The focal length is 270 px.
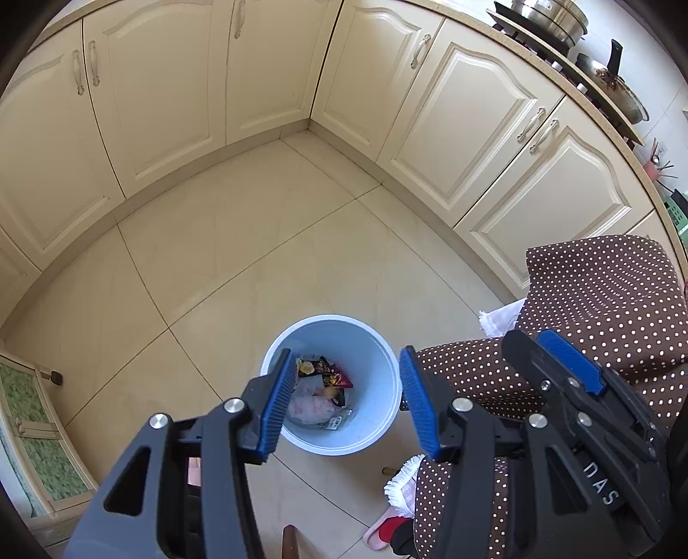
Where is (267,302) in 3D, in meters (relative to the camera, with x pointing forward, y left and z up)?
(0.710, 0.221, -0.040)

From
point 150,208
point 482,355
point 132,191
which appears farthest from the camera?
point 150,208

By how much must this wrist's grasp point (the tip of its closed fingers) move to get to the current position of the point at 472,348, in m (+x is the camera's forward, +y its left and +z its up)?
(0.190, -0.169, -0.046)

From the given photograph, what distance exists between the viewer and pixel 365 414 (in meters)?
0.512

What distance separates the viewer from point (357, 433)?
0.444 meters

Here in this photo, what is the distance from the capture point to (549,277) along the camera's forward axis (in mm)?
356

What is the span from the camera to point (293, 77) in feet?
2.509

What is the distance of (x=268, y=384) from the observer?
9.1 cm

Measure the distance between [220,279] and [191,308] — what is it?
0.123 metres

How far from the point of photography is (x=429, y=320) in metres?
0.833

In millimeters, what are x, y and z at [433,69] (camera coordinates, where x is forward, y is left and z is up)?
(576, -267, 676)

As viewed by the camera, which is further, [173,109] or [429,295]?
[429,295]

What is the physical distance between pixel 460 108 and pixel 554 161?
12.81 inches

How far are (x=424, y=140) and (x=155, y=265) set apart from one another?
38.02 inches

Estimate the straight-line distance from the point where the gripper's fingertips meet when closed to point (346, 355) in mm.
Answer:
476

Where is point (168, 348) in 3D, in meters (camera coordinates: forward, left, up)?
(0.574, 0.473, -0.161)

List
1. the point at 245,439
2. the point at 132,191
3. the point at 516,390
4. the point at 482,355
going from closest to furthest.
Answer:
the point at 245,439 → the point at 516,390 → the point at 482,355 → the point at 132,191

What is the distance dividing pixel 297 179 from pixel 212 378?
0.760 m

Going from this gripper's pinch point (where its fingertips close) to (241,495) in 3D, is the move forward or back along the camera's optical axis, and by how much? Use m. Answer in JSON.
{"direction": "back", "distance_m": 0.087}

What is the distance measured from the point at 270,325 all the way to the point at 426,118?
81.2 cm

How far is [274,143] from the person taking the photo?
101.5 cm

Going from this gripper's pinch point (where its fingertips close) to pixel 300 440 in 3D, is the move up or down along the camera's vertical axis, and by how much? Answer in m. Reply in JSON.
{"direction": "down", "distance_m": 0.205}

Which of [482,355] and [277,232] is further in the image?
[277,232]

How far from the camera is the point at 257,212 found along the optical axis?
83.0 centimetres

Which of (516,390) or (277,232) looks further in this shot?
(277,232)

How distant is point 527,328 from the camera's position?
1.155 feet

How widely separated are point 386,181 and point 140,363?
1084 millimetres
